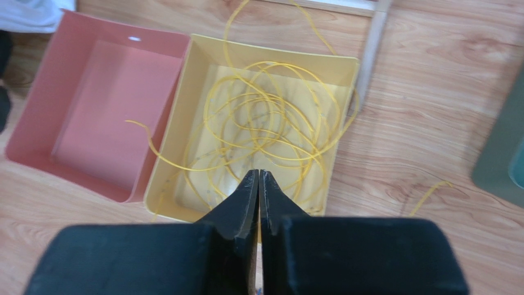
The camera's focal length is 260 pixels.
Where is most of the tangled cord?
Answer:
Most of it is in the pale yellow bin.
does the yellow bin at pixel (x=283, y=54) fall within 400 millimeters of gripper tips
(Y/N)
Answer:
Y
Check whether the red bin at pixel (x=92, y=104) sits less than 150 millimeters away from the jaw tips. (Y/N)
Answer:
N
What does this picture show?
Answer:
A black gripper is above a wooden surface with a pale yellow bin holding a tangled yellow cord, a pink bin beside it, and part of a dark teal container at the right edge.
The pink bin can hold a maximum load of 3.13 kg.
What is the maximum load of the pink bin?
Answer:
The pink bin's maximum load is 3.13 kg.
